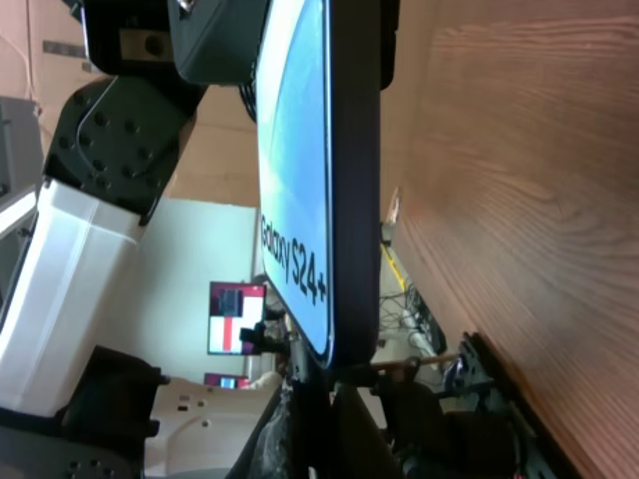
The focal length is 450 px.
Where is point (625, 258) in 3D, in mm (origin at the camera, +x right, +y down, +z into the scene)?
(240, 15, 344)

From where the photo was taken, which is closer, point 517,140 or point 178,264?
point 517,140

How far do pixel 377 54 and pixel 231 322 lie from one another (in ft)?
8.811

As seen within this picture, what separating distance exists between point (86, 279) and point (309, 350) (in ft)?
0.786

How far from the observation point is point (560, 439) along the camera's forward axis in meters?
0.397

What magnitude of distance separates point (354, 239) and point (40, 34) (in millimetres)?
864

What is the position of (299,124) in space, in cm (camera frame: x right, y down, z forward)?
(-0.3, -2.0, 8.0)

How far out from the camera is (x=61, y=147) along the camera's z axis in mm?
244

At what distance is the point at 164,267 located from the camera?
147.34 inches

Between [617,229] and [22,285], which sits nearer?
[22,285]

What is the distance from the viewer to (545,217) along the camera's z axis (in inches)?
17.53

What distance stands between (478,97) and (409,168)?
261mm

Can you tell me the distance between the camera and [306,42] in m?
0.072

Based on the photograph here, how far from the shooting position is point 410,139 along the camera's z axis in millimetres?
859

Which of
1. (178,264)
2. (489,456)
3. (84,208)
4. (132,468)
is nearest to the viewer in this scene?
(84,208)

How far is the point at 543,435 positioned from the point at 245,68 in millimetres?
429

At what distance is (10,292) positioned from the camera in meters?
0.289

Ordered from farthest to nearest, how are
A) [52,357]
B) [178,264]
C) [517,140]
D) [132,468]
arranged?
[178,264] → [517,140] → [132,468] → [52,357]

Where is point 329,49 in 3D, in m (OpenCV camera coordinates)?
(0.001, -0.026, 0.061)

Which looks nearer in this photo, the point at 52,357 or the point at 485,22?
the point at 52,357

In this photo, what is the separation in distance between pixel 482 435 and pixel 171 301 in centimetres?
367.8

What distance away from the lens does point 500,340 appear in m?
0.506

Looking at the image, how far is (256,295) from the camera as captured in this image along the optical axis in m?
2.771
